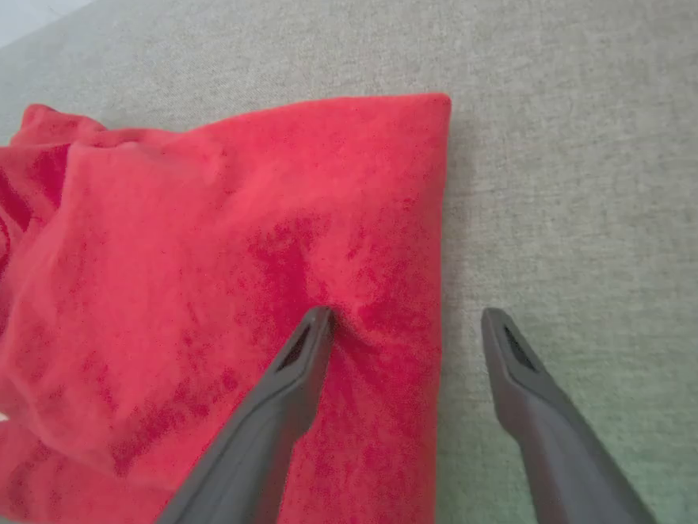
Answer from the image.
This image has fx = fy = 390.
At what distance from the camera does the surface at (139, 36) appear?
A) 15.5 centimetres
B) 26.2 centimetres
C) 5.4 centimetres
D) 9.1 centimetres
Answer: B
the camera and the surface at (172, 427) less than 5 centimetres apart?
A) Yes
B) No
Answer: B
How far into the scene is the surface at (486, 154), counting from the camera?
A) 23.8 centimetres
B) 45.2 centimetres
C) 85.6 centimetres
D) 12.6 centimetres
Answer: D
Depth-wise, which is further back, the surface at (196, 42) or the surface at (259, 279)?
A) the surface at (259, 279)
B) the surface at (196, 42)
Answer: B
camera distance: the surface at (40, 72) less than the surface at (402, 374)?
A) No
B) Yes
Answer: A
How far from the surface at (259, 279) is the surface at (40, 72)?
A) 64.9 centimetres
B) 30.9 centimetres
C) 136.0 centimetres
Answer: B
I need the actual distance from the surface at (196, 42) to the surface at (402, 374), not the on-screen one.
A) 21.5 centimetres
B) 97.5 centimetres
C) 207.8 centimetres
D) 45.8 centimetres
Answer: A
